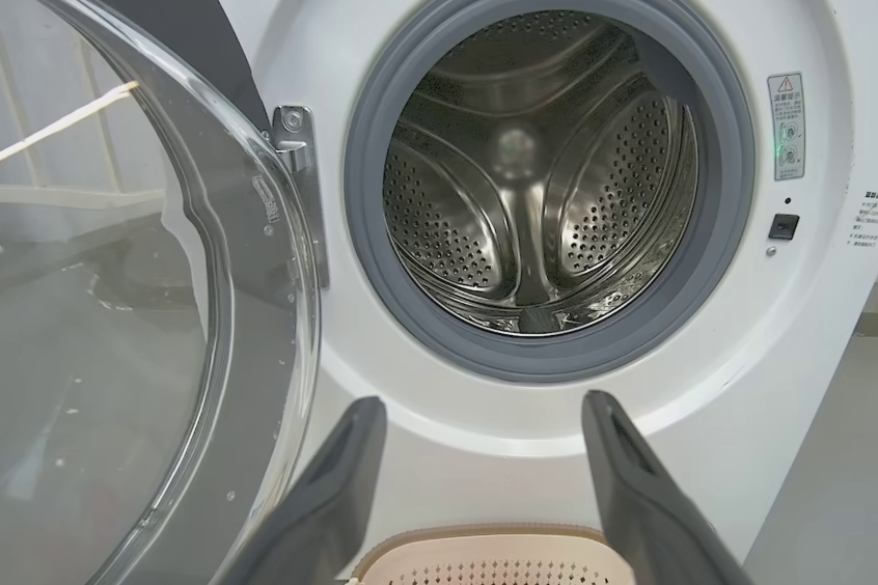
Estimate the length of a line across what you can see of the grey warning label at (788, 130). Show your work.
Actual span ≈ 7.8 cm
Edge pixels: (784, 74), (792, 178)
Span in pixels = √((792 - 784)² + (178 - 74)²) = 104 px
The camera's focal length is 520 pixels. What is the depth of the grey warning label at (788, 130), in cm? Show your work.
Distance from the camera = focal length · actual span / span in pixels = 520 · 7.8 / 104 = 39.0 cm
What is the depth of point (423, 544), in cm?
51.1
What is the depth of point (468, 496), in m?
0.518
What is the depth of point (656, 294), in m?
0.464
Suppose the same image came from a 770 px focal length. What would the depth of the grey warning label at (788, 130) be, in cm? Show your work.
Distance from the camera = focal length · actual span / span in pixels = 770 · 7.8 / 104 = 57.8 cm
